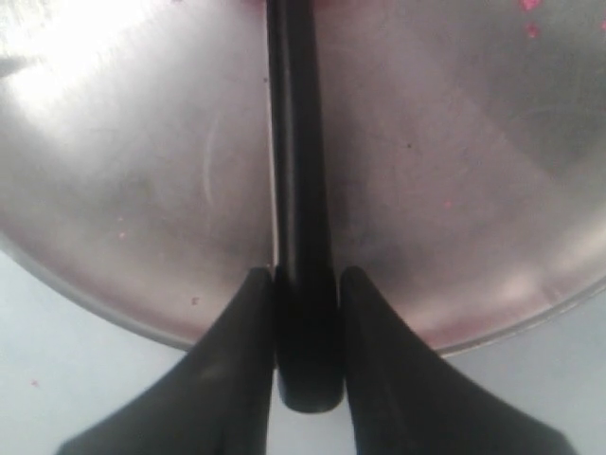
Prompt: Can you tell me whether the spot at pixel (42, 287) or the spot at pixel (595, 98) is closer to the camera?
Response: The spot at pixel (595, 98).

Prompt: What's the range from the camera to the spot at pixel (249, 381)?
Response: About 72 mm.

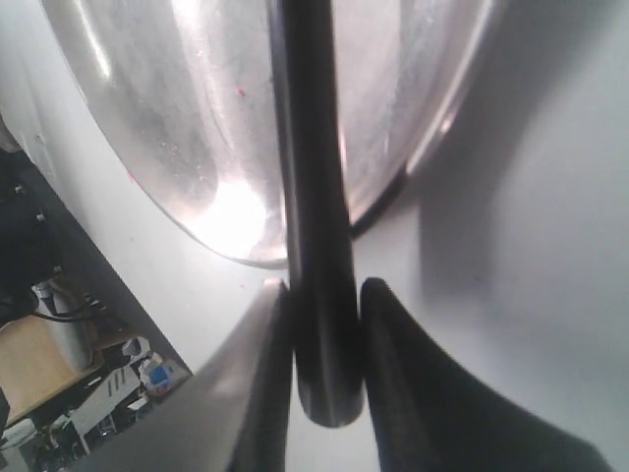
Prompt: Can you tell me whether the spot at pixel (229, 73) or the spot at pixel (623, 230) is closer to the camera?
Response: The spot at pixel (623, 230).

Prompt: What's the range from the camera to the spot at pixel (189, 252)?
Response: About 252 mm.

